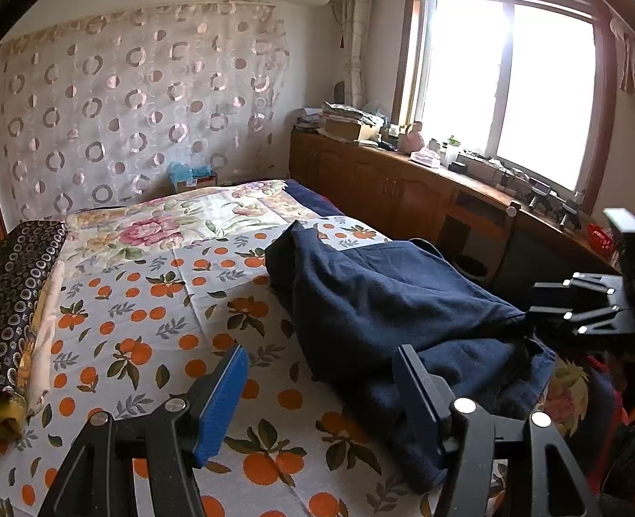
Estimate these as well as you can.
Operator: Depth of the surface at [355, 81] from the viewer? (in cm) Round it.
Robot: 195 cm
Operator: Looking from the camera, how much further away is the surface at [206, 92] than the surface at [345, 411]? (in cm) Round it.
Robot: 145 cm
Operator: Depth to the surface at [371, 413], please. (in cm) Round it.
Robot: 20 cm
